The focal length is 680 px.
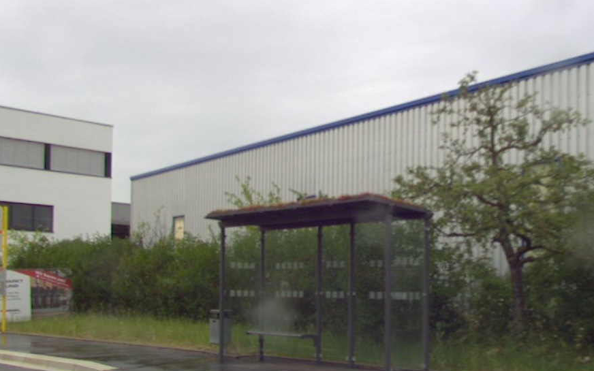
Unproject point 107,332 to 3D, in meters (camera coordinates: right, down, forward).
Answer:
(-4.72, 3.59, 17.01)

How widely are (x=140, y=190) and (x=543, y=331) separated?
827 inches

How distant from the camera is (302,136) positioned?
20983mm

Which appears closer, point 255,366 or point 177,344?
point 255,366

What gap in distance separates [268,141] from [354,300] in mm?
9772

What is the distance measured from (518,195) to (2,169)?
38125mm

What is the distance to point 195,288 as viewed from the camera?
17.9 m

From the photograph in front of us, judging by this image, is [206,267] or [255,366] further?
[206,267]

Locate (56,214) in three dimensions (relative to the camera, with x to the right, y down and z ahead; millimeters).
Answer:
(-14790, 1812, 43169)

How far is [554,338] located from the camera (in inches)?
418

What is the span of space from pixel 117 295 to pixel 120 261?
74.7 inches

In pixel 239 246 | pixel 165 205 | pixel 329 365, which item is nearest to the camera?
pixel 329 365

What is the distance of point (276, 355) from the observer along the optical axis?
12.7 metres

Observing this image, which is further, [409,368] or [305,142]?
[305,142]

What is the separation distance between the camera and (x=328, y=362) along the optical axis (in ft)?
38.3

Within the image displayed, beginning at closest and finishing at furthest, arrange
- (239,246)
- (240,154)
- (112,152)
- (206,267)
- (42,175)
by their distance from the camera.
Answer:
(206,267) < (239,246) < (240,154) < (42,175) < (112,152)

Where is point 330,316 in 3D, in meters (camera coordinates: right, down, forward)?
(0.71, 2.66, 13.95)

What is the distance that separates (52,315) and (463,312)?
54.1 ft

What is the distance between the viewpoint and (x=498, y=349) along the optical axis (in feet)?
36.4

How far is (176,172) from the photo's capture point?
89.2 ft

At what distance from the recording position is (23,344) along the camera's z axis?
23.4m

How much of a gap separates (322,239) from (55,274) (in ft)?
45.6

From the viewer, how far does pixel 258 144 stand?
2291cm
